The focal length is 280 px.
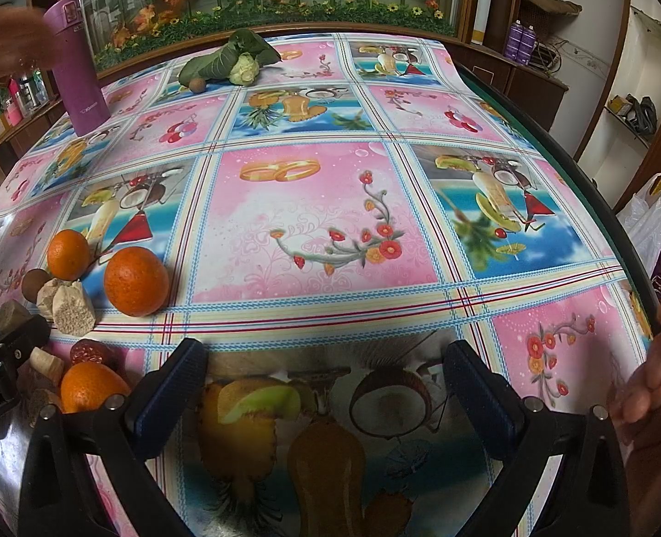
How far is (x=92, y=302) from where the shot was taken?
0.392ft

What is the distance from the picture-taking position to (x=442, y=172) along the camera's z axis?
0.619 ft

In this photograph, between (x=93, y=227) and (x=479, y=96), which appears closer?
(x=93, y=227)

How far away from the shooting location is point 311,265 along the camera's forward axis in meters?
0.139

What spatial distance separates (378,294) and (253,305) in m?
0.058

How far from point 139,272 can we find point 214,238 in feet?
0.172

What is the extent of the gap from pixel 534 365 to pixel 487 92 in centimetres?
41.6

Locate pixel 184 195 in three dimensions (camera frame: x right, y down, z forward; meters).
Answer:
(-0.098, -0.049, 0.168)

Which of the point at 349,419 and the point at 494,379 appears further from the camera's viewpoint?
the point at 349,419

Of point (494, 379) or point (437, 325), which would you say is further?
point (437, 325)

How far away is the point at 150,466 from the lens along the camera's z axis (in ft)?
0.256

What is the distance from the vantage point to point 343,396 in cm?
10.4

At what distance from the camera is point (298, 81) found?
0.296 metres

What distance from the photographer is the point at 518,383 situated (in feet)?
0.339

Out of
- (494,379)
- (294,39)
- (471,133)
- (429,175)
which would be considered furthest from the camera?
(294,39)

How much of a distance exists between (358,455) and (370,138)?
0.704 feet

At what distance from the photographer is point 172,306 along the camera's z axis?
123 mm

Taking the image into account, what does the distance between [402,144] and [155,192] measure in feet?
0.634

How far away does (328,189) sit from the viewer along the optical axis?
6.73 inches

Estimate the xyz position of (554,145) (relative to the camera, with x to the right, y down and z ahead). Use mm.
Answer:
(270, -145, 235)

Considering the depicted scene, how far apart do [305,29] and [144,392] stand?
1218 mm

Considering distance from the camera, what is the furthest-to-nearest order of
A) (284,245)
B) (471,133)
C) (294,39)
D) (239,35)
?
1. (294,39)
2. (239,35)
3. (471,133)
4. (284,245)

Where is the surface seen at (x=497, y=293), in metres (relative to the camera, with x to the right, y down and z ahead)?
(0.089, 0.014, 0.132)
